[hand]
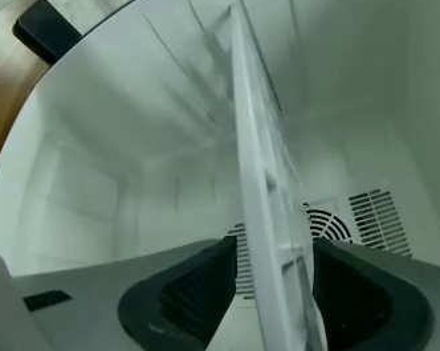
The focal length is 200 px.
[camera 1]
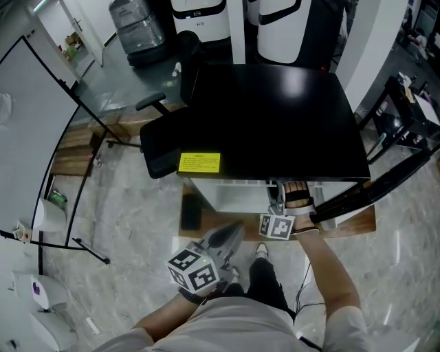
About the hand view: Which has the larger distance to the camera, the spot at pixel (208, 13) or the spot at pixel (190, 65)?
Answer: I'd go with the spot at pixel (190, 65).
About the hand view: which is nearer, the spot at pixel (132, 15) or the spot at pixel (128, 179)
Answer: It's the spot at pixel (132, 15).
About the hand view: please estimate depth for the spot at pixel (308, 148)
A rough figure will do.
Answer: Maybe 23 centimetres.
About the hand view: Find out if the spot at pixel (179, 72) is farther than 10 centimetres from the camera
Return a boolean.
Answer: True
